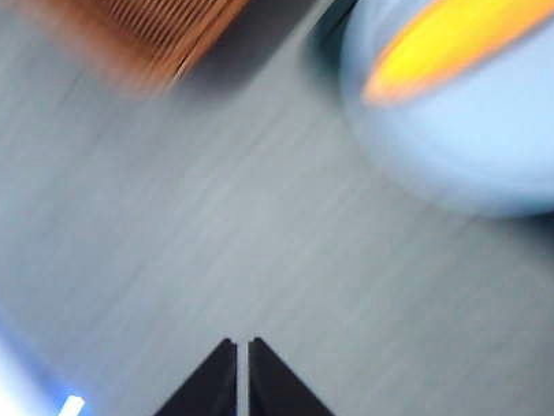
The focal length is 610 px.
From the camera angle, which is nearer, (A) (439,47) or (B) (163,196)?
(A) (439,47)

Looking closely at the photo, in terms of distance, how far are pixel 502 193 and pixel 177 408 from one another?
0.323 meters

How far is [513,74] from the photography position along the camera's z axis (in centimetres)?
39.9

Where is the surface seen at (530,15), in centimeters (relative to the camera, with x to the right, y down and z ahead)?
(14.8, -11.3, 37.4)

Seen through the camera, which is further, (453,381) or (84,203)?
(84,203)

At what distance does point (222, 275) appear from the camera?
0.406 meters

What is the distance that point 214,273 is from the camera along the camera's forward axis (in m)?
0.408

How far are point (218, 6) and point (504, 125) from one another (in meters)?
0.192

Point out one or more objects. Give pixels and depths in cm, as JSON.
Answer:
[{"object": "corn", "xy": [490, 2], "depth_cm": 36.4}]

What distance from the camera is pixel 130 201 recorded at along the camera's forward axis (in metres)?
0.429

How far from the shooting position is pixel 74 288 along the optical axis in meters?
0.419

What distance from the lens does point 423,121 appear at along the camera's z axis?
40.1 centimetres

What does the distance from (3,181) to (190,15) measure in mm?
184

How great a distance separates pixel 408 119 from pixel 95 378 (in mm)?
265

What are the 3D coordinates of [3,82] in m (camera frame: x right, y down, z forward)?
(-0.213, -0.098, 0.471)

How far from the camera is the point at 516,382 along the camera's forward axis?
36.5 cm

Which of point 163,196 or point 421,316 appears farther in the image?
point 163,196

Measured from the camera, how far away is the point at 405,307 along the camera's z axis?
38.4cm
